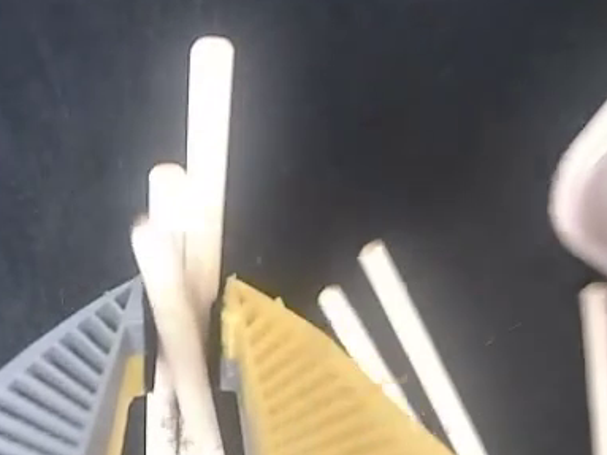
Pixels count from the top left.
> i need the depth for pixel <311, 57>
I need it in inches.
Looks like 6.0 inches.
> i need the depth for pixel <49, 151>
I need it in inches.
Looks like 6.0 inches.
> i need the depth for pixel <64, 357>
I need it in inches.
Looks like 4.1 inches.
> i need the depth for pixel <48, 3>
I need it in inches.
Looks like 5.6 inches.
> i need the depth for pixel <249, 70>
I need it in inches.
Looks like 6.0 inches.
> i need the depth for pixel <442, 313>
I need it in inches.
Looks like 7.1 inches.
